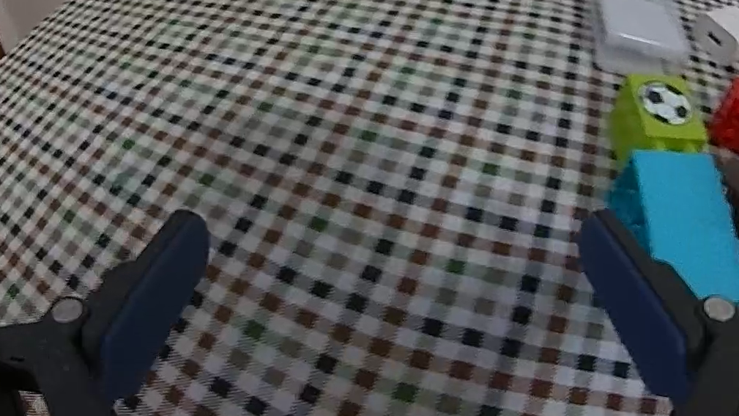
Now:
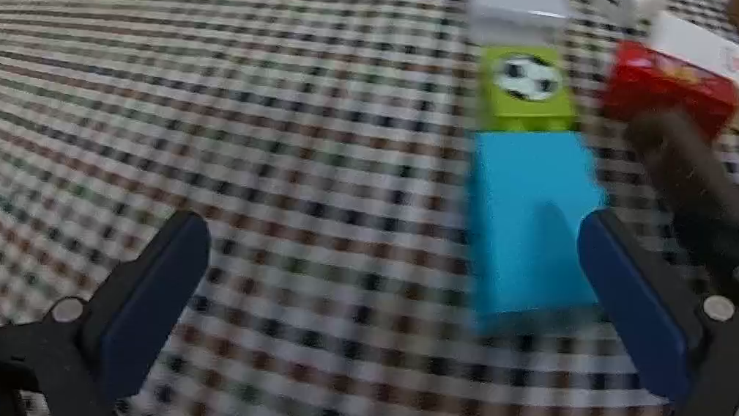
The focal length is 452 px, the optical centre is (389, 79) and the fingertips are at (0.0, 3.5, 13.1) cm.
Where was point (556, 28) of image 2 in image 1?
[671, 61]
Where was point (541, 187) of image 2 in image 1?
[686, 202]
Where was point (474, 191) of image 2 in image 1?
[623, 203]
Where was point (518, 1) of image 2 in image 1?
[642, 33]
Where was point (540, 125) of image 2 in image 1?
[679, 146]
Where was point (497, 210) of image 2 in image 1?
[654, 221]
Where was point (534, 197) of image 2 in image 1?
[682, 211]
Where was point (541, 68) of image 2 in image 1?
[675, 96]
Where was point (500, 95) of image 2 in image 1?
[647, 117]
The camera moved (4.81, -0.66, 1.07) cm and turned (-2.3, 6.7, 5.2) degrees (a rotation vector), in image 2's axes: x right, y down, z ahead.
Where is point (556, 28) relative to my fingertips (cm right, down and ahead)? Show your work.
Same point in image 1: (671, 61)
Lens distortion: too large to triangulate
Depth ≈ 23.4 cm
Right of the camera ≈ 9.2 cm
Down from the camera ≈ -2.8 cm
From the fingertips = (right, down, depth) - fingertips = (9.2, -2.8, 23.4) - (0.0, 3.5, 13.1) = (9.2, -6.3, 10.3) cm
Between the fingers? no
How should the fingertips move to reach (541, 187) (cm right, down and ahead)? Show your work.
Same point in image 1: (686, 202)
Lens distortion: too large to triangulate
Depth ≈ 14.5 cm
Right of the camera ≈ 5.2 cm
Down from the camera ≈ 3.7 cm
From the fingertips = (right, down, depth) - fingertips = (5.2, 3.7, 14.5) - (0.0, 3.5, 13.1) = (5.2, 0.2, 1.4) cm
Between the fingers? no
